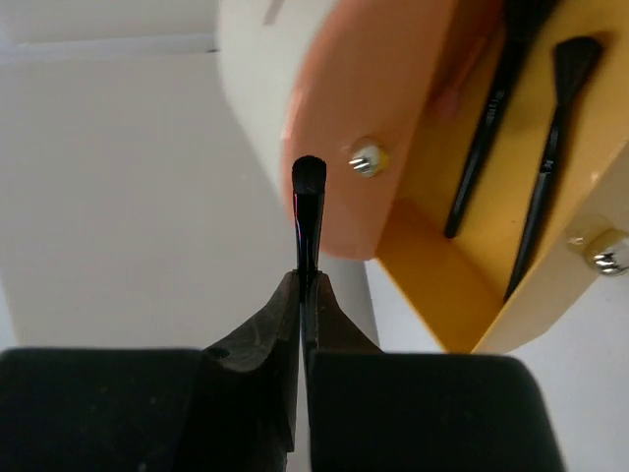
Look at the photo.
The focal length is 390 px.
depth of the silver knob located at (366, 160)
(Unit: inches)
approx. 9.1 in

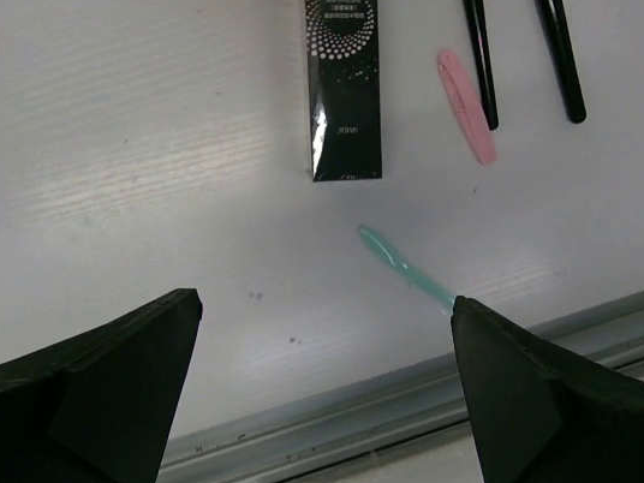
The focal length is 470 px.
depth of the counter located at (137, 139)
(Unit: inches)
approx. 11.7 in

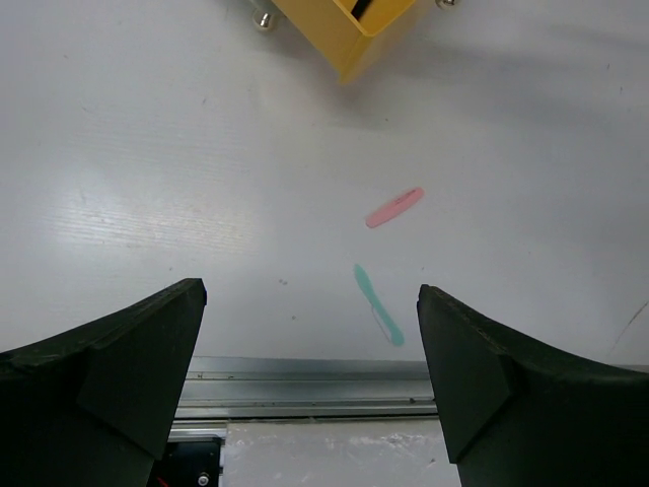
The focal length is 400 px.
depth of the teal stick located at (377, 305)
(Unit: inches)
approx. 18.0 in

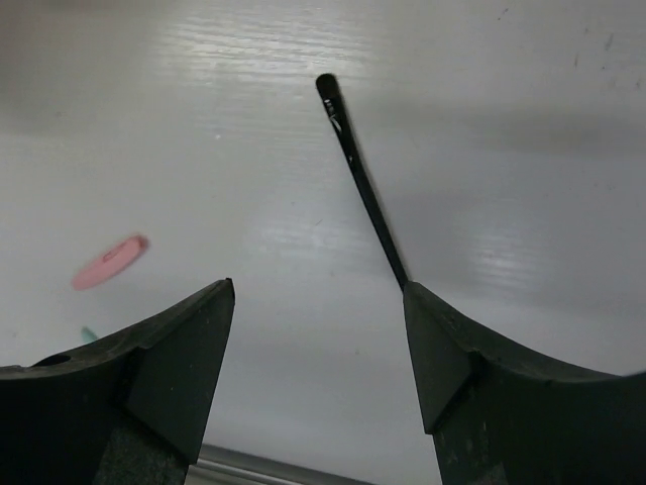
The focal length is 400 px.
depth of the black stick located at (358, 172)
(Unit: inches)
approx. 8.4 in

